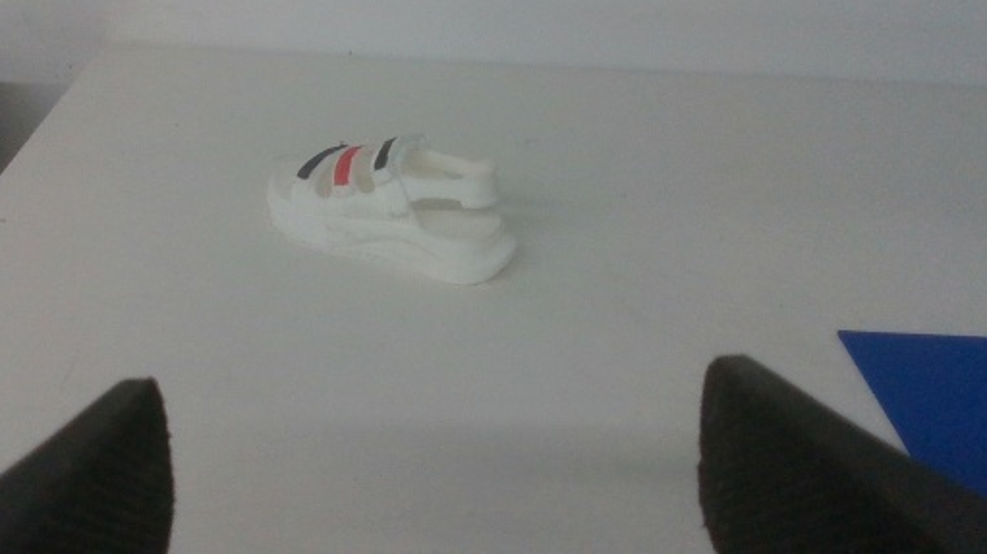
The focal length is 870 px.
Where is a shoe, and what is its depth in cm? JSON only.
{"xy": [391, 211], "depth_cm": 39.7}
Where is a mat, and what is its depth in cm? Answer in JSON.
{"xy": [953, 390], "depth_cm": 35.1}
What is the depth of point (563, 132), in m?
0.546
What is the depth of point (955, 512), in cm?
7.7
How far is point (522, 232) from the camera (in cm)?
44.5
